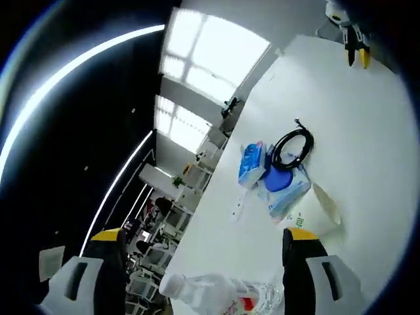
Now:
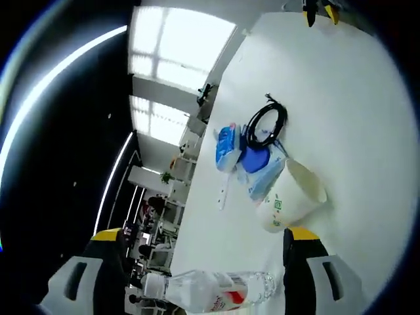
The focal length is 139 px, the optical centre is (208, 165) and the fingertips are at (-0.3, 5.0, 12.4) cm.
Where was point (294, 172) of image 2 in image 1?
[318, 195]
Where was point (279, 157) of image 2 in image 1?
[301, 181]
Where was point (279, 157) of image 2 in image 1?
[302, 181]
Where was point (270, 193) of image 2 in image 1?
[293, 211]
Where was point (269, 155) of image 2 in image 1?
[292, 177]
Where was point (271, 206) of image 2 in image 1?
[293, 223]
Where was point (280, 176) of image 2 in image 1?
[304, 197]
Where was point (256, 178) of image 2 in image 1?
[277, 197]
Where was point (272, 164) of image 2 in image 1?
[293, 186]
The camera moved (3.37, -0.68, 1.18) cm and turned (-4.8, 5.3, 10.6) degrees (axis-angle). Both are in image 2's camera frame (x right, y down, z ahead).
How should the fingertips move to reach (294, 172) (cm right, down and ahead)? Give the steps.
Same point in image 1: (318, 195)
Lens distortion: too large to triangulate
Depth by eye ≈ 13.4 cm
Right of the camera ≈ 9.7 cm
Down from the camera ≈ 0.8 cm
From the fingertips = (right, down, depth) − fingertips = (9.7, 0.8, 13.4) − (-0.3, 5.0, 12.4) = (10.0, -4.2, 1.0) cm
Between the fingers? no
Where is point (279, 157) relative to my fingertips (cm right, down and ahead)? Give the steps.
Same point in image 1: (301, 181)
Lens distortion: too large to triangulate
Depth by eye ≈ 23.8 cm
Right of the camera ≈ 13.4 cm
Down from the camera ≈ -1.5 cm
From the fingertips = (right, down, depth) − fingertips = (13.4, -1.5, 23.8) − (-0.3, 5.0, 12.4) = (13.7, -6.5, 11.4) cm
Between the fingers? no
